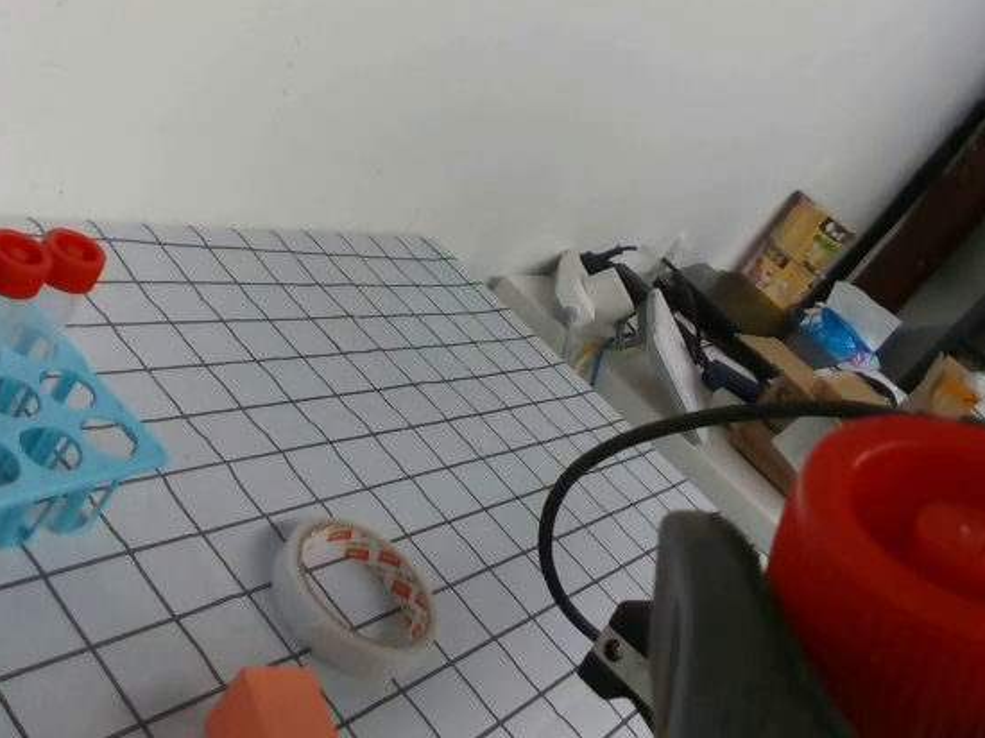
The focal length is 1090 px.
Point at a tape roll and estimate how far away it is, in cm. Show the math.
Position in the image: (330, 540)
Opposite edges: (290, 535), (416, 662)
Size in pixels = sqrt((416 - 290)**2 + (662 - 535)**2) = 179 px
Real size ~ 8.8 cm
Distance from the camera = focal length * real size / size in pixels = 1090 * 8.8 / 179 = 53.6 cm
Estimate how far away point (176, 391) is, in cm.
61.9
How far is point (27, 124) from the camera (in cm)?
63.6
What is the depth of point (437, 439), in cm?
74.9
